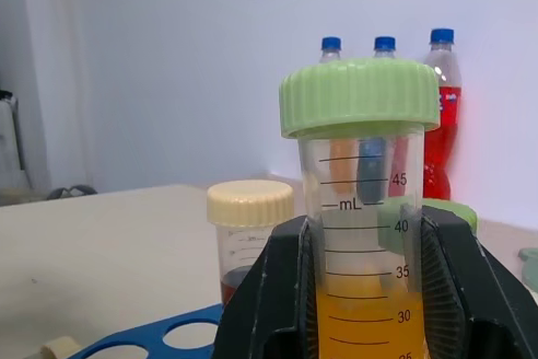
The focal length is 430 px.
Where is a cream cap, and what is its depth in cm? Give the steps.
Location: (240, 203)
Edges: (207, 203), (293, 203)
Apparent size = 293 - 207 = 86 px
Physical size ≈ 3.4 cm
Depth = focal length × physical size / apparent size = 430 × 3.4 / 86 = 17.0 cm
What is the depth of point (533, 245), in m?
0.508
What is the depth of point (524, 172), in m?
0.566
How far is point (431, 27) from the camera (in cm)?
60.9
